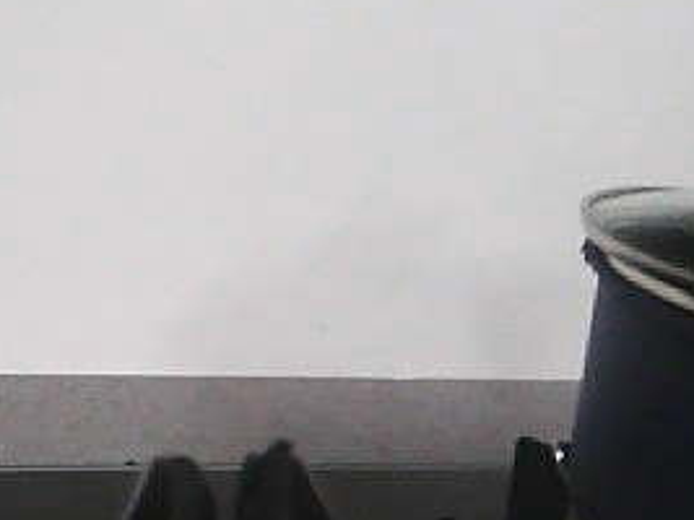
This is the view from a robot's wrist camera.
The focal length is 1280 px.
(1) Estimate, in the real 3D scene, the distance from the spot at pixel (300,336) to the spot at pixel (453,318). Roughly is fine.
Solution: ~0.08 m
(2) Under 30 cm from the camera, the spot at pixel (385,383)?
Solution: No
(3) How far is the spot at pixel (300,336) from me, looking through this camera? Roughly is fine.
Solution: ~0.61 m
